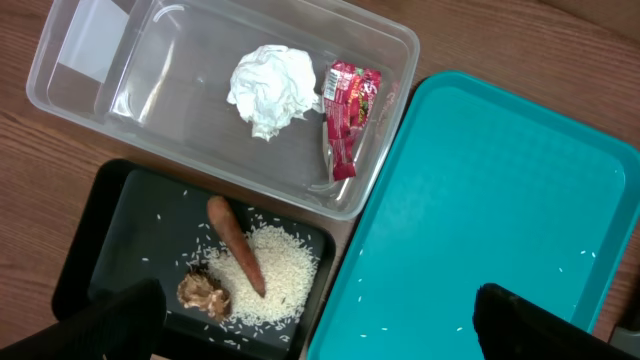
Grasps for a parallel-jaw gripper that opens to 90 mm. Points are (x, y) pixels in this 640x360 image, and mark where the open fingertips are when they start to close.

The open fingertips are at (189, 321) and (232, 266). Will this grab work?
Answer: Yes

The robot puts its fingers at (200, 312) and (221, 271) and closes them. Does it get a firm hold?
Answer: Yes

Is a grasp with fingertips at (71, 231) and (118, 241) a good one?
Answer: Yes

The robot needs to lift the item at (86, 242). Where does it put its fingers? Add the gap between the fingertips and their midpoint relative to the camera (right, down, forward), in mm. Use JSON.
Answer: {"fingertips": [[72, 226], [120, 240]], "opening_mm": 58, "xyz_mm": [-261, 60, 372]}

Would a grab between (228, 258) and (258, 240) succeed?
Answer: Yes

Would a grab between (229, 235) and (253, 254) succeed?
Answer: No

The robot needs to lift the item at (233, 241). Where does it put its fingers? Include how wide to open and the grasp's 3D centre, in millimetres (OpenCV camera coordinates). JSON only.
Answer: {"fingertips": [[228, 253], [254, 236]], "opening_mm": 36, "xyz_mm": [-94, 75, 380]}

